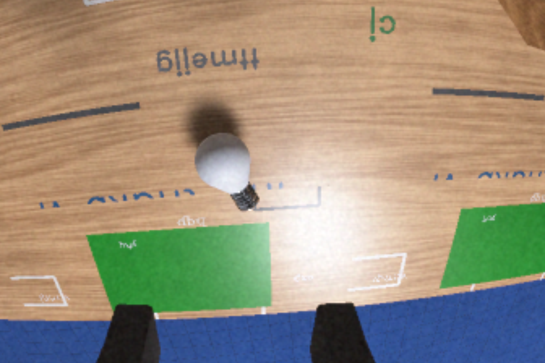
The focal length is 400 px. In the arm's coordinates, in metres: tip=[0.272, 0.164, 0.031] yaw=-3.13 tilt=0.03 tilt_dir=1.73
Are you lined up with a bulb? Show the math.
Bulb: at (227, 167)
Where the gripper would land: (233, 187)
Offset right in the image ≈ -0.002 m
Offset up in the image ≈ 0.012 m
Image right, in the arm's axes = (cos(yaw), sin(yaw)) = (cos(-3.13), sin(-3.13)) = (-1.000, -0.012)
Image up, in the arm's axes = (-sin(yaw), cos(yaw)) = (0.012, -1.000)
Move = offset right × image right + offset up × image up = -0.002 × (-1.000, -0.012) + 0.012 × (0.012, -1.000) = (0.002, -0.012) m
Target = tip + move = (0.272, 0.164) + (0.002, -0.012) = (0.274, 0.152) m
Distance to move = √(0.002² + (-0.012)²) = 0.012 m
Lined up (within 0.02 m)? 0.012 < 0.02, so yes
